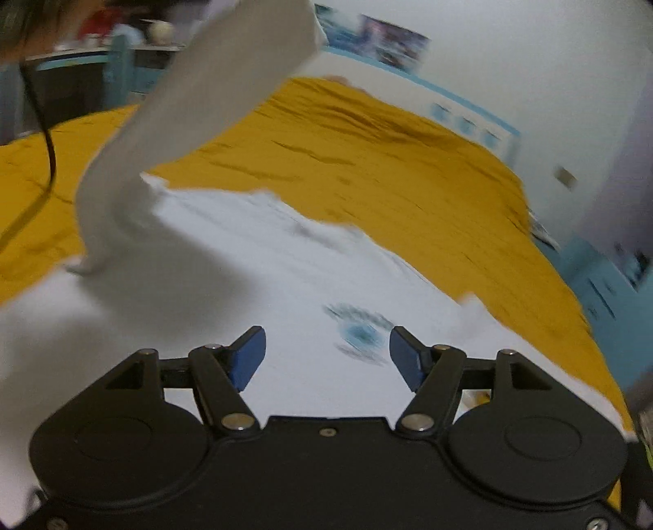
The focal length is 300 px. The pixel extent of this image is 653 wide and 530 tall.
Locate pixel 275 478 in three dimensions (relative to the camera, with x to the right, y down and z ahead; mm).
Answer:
(-9, 37, 42)

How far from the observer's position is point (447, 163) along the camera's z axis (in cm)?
126.8

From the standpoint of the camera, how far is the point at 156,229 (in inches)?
14.41

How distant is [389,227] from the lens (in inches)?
24.02

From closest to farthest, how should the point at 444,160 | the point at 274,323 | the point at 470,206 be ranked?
1. the point at 274,323
2. the point at 470,206
3. the point at 444,160

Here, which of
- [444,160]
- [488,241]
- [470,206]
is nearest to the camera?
[488,241]

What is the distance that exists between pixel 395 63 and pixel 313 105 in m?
0.66

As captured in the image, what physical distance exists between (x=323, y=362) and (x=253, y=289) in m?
0.12

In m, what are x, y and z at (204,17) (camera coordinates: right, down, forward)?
(-0.746, -1.495, 1.273)

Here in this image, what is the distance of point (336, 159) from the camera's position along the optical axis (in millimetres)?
913

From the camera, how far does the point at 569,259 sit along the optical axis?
1.64 metres

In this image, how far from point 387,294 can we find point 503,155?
5.221 ft

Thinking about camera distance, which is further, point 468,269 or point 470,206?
point 470,206

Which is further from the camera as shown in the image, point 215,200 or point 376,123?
point 376,123

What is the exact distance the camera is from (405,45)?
1.36 metres

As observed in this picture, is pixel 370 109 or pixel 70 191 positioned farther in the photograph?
pixel 370 109

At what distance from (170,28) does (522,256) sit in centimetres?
206.9

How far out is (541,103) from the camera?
130.4cm

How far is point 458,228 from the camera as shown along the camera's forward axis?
0.76 metres

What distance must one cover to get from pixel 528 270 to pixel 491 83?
1315 mm

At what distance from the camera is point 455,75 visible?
4.529 ft

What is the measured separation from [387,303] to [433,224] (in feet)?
1.27

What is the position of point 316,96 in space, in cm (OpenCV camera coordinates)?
(-5.0, -77.5, 125.6)
